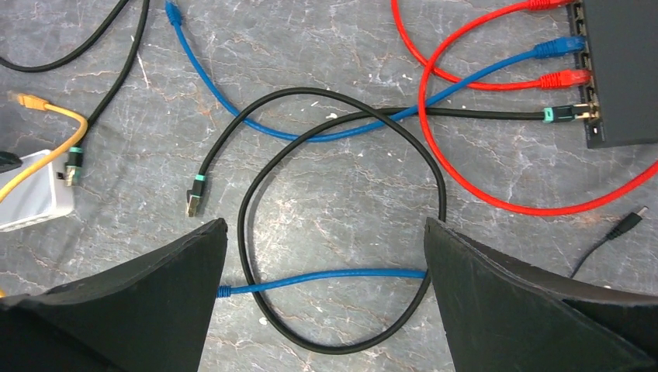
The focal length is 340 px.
To stack the red plug at (569, 77) on top of the yellow plug at (30, 101), which way across the picture must the red plug at (569, 77) be moved, right or left? left
Which direction should the red plug at (569, 77) be nudged, right or left, to bring it sideways toward the yellow plug at (30, 101) in the picture? left
